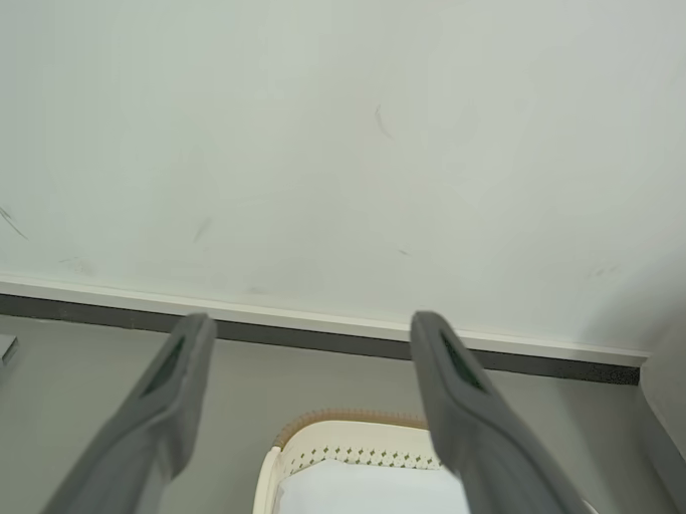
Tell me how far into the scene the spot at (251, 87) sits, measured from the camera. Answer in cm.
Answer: 57.4cm
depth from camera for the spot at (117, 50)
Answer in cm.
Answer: 54.2cm
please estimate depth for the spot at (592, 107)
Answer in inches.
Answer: 24.0in
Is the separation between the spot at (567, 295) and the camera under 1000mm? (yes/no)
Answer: Yes
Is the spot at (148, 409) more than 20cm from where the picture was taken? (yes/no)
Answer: No
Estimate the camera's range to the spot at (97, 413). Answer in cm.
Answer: 61.0cm
